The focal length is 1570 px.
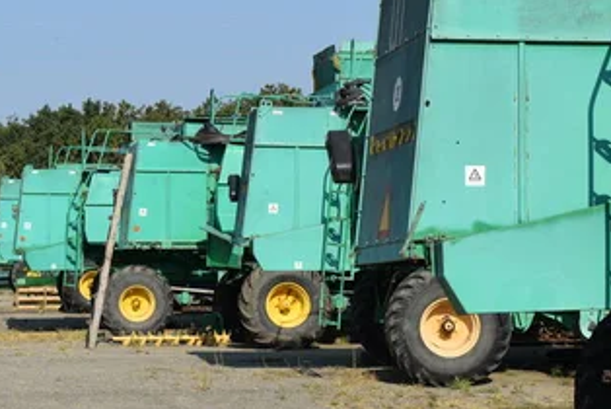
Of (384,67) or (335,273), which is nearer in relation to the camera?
(384,67)

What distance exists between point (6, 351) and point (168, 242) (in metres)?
5.31

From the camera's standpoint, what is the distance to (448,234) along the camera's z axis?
8.86 metres

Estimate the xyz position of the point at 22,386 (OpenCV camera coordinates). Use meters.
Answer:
(-3.38, 2.17, 18.68)

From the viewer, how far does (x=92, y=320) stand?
26641 millimetres

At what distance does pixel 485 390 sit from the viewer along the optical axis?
17809 millimetres

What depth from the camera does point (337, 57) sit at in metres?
24.7

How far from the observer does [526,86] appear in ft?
29.4

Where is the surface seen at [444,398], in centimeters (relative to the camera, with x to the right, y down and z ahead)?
(148, 206, 1692)

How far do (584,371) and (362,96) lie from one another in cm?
1221

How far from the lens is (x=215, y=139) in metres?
28.9

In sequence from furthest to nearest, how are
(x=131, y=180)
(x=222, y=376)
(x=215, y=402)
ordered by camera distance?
(x=131, y=180) → (x=222, y=376) → (x=215, y=402)

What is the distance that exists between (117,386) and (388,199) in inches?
388

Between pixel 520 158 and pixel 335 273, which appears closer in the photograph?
pixel 520 158

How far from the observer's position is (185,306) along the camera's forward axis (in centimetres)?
3519

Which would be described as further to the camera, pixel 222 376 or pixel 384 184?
pixel 222 376

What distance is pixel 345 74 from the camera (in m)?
24.5

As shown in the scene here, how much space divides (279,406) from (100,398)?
7.26 feet

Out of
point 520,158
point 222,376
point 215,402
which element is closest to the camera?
point 520,158

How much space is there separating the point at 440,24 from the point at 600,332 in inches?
86.3

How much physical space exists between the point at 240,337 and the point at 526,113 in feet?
61.0

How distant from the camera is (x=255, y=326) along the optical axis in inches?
985

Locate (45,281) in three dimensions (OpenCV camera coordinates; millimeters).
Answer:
(-7371, 2186, 44412)
